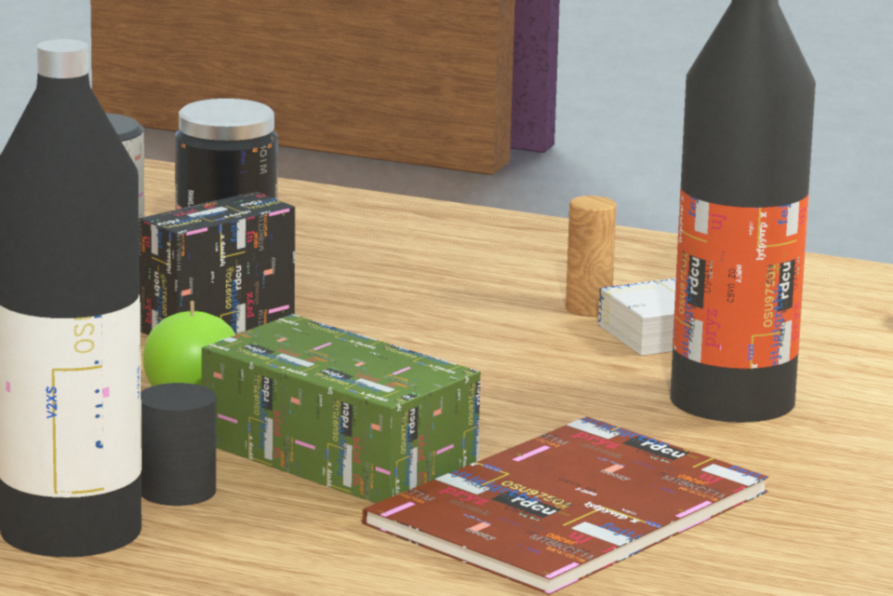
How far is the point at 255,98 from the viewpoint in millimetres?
4975

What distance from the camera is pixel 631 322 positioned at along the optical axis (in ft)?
7.494

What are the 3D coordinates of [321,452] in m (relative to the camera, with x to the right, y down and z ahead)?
(-0.081, 0.100, 2.024)

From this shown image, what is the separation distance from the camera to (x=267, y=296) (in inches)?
90.98

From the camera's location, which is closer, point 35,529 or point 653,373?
point 35,529

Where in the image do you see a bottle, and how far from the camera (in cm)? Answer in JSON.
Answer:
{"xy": [69, 321], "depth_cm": 186.4}

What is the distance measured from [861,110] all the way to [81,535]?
3516mm

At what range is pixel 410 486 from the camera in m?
2.010

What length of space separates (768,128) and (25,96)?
10.780 ft

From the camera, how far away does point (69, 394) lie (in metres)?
1.879

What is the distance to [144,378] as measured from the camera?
220.9cm

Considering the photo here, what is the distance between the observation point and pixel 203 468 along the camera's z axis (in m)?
1.993

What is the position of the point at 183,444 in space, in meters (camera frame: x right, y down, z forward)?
(-0.166, 0.093, 1.981)

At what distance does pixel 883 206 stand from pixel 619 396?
103.46 inches

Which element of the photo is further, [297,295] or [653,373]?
[297,295]

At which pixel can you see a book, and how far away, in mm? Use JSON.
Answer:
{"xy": [566, 504], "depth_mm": 1983}

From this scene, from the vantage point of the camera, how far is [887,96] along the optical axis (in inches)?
211.02

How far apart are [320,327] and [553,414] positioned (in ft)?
0.578

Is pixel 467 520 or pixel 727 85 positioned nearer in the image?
pixel 467 520
